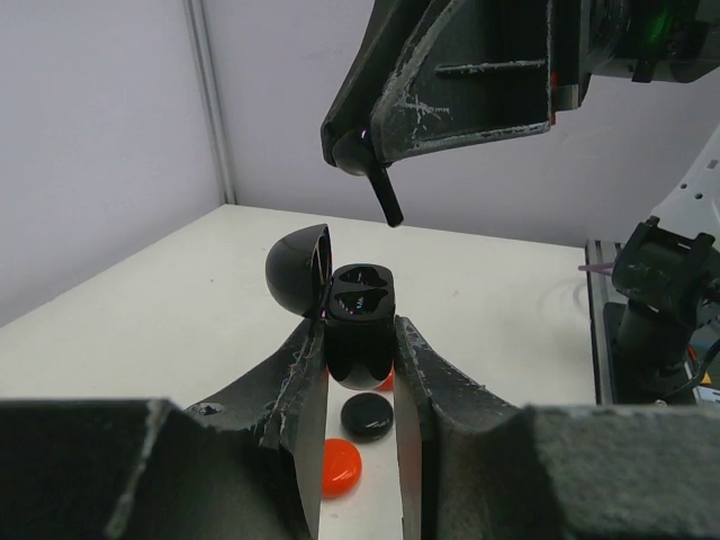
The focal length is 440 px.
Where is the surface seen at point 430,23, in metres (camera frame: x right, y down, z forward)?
(0.022, -0.078, 0.136)

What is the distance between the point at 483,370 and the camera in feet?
1.531

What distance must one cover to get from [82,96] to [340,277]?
70.1 cm

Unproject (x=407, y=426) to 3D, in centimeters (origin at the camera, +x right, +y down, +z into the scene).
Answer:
(1.0, 3.1, 9.0)

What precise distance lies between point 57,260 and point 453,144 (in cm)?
69.3

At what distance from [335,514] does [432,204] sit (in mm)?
595

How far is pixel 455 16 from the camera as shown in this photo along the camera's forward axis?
0.138m

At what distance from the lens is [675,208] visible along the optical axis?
0.400 m

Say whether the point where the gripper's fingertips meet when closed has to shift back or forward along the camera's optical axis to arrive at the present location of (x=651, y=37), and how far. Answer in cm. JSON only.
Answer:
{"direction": "forward", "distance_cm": 8.6}

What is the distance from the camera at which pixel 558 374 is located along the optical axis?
0.458 meters

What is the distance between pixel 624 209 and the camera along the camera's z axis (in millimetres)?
698

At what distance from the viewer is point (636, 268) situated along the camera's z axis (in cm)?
41.3

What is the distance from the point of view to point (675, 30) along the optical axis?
0.227 m

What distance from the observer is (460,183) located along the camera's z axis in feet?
2.556

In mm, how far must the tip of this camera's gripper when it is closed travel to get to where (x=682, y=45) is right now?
235

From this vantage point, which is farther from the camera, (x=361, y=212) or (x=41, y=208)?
(x=361, y=212)

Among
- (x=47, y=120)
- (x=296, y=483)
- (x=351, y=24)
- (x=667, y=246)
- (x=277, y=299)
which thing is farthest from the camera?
(x=351, y=24)

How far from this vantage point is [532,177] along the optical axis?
0.728 m

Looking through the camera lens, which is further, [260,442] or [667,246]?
[667,246]

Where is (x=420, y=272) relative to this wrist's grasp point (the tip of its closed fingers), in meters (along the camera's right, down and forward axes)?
(0.089, -0.020, 0.507)

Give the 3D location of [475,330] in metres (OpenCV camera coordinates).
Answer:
(0.138, 0.067, 0.530)

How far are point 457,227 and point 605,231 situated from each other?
9.67 inches

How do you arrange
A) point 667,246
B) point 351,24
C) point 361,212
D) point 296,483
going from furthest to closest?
1. point 361,212
2. point 351,24
3. point 667,246
4. point 296,483

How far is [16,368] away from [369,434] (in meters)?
0.413

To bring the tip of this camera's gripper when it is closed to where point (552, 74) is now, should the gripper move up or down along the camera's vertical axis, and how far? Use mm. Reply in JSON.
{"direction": "up", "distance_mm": 94}

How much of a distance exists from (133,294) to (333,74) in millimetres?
495

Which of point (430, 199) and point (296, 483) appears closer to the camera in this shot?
point (296, 483)
